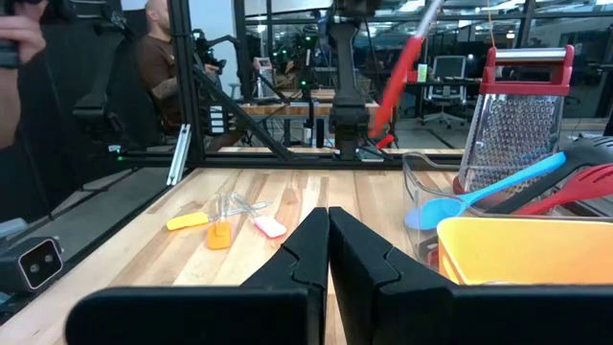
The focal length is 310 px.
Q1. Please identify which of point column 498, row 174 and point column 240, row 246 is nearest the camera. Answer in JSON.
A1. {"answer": "point column 240, row 246"}

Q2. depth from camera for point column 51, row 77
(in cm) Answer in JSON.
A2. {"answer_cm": 235.8}

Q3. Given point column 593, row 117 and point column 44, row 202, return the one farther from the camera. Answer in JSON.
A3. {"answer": "point column 593, row 117"}

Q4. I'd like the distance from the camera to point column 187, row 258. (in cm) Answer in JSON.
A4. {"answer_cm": 40.7}

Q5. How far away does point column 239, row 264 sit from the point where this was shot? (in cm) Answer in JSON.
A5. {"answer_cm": 39.5}

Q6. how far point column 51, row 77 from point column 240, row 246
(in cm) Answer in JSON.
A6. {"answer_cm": 278.8}

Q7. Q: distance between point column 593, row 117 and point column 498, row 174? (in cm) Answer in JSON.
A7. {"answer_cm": 516.4}

